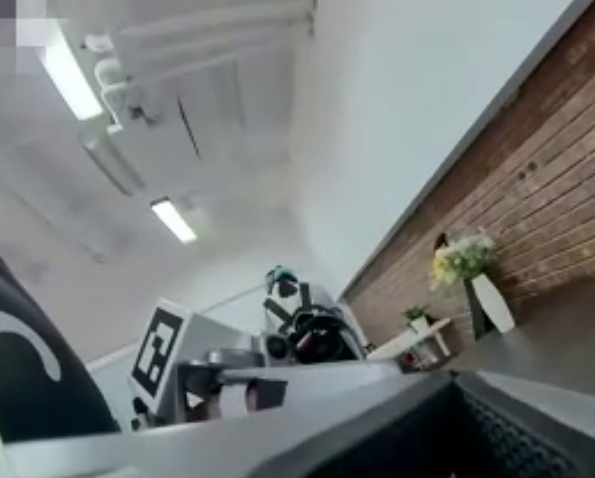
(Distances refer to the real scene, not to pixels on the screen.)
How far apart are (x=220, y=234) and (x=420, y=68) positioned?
4.233 m

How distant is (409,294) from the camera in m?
2.476

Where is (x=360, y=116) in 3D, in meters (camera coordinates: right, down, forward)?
(0.306, -0.648, 1.795)

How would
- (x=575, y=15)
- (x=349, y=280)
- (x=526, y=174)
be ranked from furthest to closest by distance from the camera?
(x=349, y=280)
(x=526, y=174)
(x=575, y=15)

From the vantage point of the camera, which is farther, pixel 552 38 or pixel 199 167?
pixel 199 167

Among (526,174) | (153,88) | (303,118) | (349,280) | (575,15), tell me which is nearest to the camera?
(575,15)

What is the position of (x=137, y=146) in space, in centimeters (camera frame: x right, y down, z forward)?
(-127.3, -67.2, 282.2)

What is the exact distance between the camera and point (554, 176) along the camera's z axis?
861 mm

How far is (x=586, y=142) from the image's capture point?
0.700 metres

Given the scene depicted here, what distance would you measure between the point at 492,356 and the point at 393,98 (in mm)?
1114

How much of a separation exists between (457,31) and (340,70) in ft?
3.343

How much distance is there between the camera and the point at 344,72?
70.44 inches

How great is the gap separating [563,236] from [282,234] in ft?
14.729

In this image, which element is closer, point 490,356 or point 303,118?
point 490,356

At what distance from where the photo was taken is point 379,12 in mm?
1258

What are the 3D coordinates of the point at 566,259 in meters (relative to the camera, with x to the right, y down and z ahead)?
(0.875, 0.092, 0.933)

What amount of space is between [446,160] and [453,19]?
0.531 meters

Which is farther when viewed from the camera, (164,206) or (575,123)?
(164,206)

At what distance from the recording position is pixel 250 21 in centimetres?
186.8

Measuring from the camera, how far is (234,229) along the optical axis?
16.766 feet

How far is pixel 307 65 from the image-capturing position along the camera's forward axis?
230.0cm

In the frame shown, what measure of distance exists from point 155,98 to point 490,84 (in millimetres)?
2380

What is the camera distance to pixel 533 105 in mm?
833
